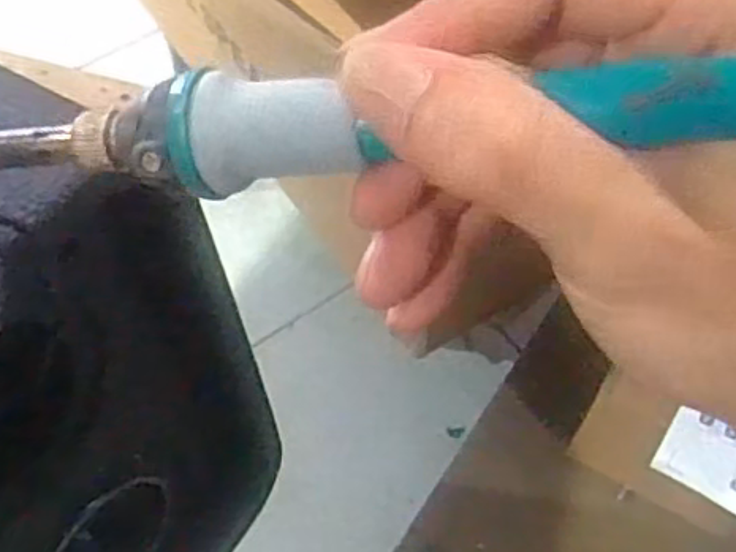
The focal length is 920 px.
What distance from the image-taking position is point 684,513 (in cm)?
64.7

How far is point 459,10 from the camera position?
0.168 m

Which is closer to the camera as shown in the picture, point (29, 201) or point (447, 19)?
point (447, 19)

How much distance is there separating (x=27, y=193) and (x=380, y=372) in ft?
2.037

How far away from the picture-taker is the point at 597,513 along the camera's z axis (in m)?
0.694

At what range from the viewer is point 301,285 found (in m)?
0.901

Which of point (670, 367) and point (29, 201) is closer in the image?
point (670, 367)

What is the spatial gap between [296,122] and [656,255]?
0.240 ft

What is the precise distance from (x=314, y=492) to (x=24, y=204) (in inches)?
23.09

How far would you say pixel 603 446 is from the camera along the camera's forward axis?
26.67 inches

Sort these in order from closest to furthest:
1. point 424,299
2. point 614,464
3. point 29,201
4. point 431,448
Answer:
1. point 424,299
2. point 29,201
3. point 614,464
4. point 431,448

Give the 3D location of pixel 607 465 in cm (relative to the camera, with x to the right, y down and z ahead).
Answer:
(17.8, 14.1, 67.9)

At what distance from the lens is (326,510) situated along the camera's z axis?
76.9 centimetres

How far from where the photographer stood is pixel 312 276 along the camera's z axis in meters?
0.903

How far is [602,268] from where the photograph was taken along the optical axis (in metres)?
0.162

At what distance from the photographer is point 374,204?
0.608 ft

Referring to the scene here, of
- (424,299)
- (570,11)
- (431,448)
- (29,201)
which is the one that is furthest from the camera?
(431,448)

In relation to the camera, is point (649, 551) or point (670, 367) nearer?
point (670, 367)

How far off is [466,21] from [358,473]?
0.657m

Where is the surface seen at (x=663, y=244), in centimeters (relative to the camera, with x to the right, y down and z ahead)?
(5.1, -0.6, 15.8)

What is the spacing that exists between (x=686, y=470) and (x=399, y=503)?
31.9cm

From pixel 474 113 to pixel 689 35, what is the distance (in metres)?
0.046

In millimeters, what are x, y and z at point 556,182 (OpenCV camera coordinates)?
(32, -16, 153)
